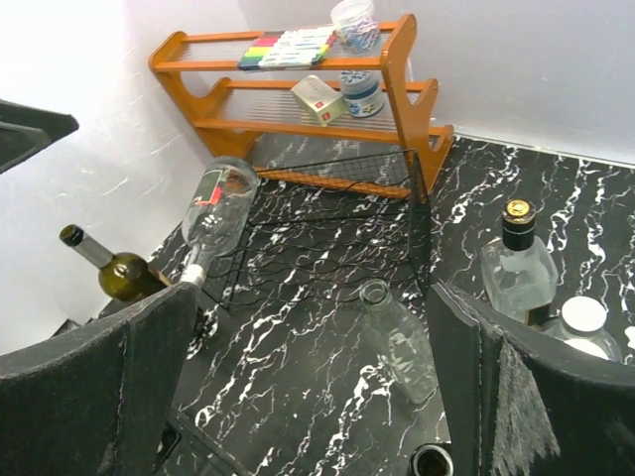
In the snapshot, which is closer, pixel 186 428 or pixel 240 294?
pixel 186 428

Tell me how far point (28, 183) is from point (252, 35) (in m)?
0.476

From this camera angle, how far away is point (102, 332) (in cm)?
9.7

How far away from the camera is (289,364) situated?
68.3 centimetres

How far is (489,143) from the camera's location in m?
0.811

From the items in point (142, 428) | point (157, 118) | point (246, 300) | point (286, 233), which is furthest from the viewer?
point (157, 118)

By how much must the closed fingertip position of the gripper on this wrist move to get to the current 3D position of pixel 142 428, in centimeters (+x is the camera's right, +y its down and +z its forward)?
(-4.2, 2.9, -4.0)

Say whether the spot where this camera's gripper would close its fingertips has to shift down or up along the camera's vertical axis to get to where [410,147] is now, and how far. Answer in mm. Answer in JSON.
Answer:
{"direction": "up", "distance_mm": 163}

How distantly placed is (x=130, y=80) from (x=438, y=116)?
2.022 feet

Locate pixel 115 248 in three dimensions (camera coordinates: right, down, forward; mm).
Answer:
(-434, 23, 939)

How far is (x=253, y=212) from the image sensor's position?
923mm

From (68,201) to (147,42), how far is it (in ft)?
1.136

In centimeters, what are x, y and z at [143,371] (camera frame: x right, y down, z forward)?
(-4.4, 3.4, 11.0)

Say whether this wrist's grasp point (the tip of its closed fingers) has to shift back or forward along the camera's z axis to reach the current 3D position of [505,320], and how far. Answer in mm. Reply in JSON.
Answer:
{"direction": "back", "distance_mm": 46}

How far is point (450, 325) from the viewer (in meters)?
0.121

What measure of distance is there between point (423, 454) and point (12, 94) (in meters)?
0.809

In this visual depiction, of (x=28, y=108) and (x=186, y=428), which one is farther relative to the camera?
(x=186, y=428)

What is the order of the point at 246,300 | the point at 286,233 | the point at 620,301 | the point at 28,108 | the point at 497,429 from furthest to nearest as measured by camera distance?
the point at 286,233 → the point at 246,300 → the point at 620,301 → the point at 28,108 → the point at 497,429

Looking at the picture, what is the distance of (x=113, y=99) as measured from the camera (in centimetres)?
84.1

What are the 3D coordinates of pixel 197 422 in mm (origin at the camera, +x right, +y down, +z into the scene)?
(-188, 292, 679)

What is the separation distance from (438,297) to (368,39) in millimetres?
544

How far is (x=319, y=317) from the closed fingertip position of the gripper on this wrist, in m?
0.576

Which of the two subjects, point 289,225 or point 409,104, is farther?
point 289,225

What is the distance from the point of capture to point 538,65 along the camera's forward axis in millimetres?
675

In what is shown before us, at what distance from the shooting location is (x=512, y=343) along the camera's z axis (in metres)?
0.086

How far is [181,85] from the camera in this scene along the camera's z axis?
2.838ft

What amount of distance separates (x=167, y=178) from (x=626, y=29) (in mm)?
875
